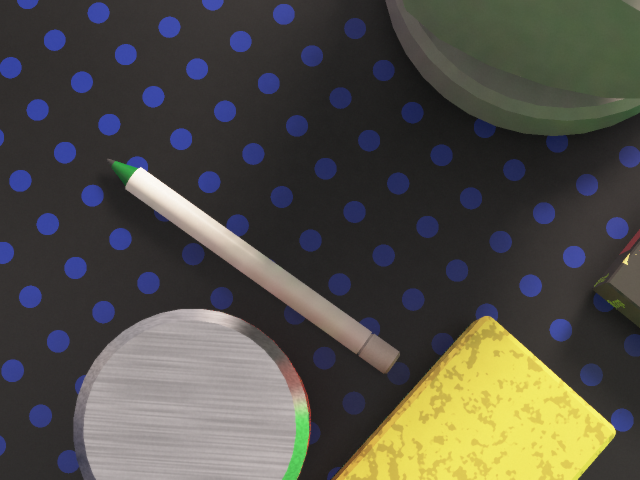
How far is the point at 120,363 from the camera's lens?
1.242ft

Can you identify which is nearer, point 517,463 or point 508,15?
point 508,15

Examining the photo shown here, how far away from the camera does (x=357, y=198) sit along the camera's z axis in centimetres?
49.7

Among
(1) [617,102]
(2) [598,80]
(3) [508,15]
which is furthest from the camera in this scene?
(1) [617,102]

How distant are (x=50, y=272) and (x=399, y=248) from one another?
14.2 cm

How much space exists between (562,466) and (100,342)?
0.19 meters

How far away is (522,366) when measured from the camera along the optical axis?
0.45 m

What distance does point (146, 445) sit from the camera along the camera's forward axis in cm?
37.5

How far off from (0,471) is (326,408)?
13.2 cm

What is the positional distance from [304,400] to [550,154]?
0.582ft

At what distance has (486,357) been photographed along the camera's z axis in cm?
45.1

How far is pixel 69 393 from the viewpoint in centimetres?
48.7

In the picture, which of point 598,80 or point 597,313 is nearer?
point 598,80

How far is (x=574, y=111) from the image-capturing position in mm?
468

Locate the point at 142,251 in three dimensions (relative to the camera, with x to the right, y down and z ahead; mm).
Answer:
(-72, 5, 494)

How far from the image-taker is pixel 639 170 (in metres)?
0.50

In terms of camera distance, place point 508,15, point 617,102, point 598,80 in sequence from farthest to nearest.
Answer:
point 617,102
point 598,80
point 508,15

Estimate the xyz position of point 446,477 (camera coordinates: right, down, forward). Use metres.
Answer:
(0.046, 0.087, 0.445)

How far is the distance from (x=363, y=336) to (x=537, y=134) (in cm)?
11.0

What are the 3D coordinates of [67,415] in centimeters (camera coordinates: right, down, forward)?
(-10.1, 7.0, 48.5)

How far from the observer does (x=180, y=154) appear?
0.50 metres

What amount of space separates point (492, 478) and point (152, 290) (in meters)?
0.15

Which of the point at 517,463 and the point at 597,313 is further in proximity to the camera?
the point at 597,313
